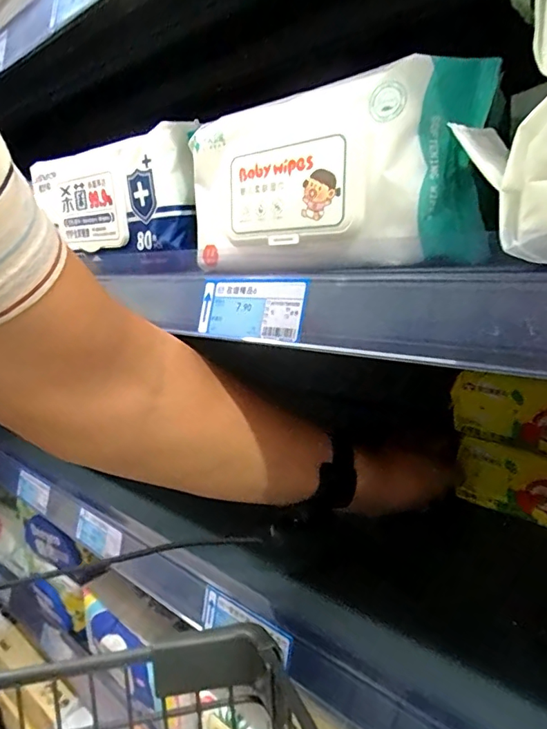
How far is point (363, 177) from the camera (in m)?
0.262
